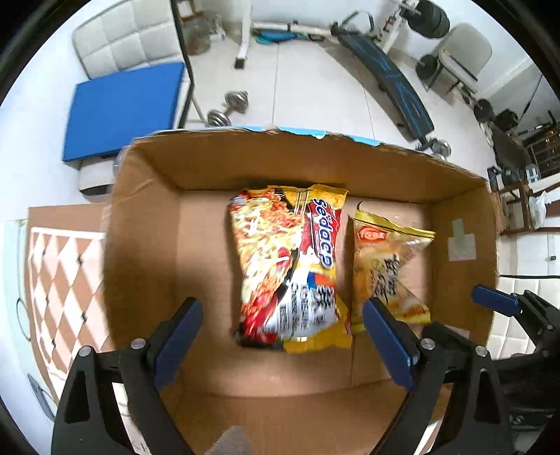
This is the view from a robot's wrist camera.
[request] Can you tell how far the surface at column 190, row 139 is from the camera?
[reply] Approx. 11.7 cm
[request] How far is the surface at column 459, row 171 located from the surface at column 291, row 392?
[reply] Approx. 28.7 cm
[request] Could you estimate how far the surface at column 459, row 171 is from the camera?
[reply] Approx. 13.6 cm
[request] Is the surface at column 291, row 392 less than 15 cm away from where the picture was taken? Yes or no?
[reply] No
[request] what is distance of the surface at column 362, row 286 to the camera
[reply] Approx. 19.5 cm
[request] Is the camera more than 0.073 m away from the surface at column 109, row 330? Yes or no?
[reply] Yes
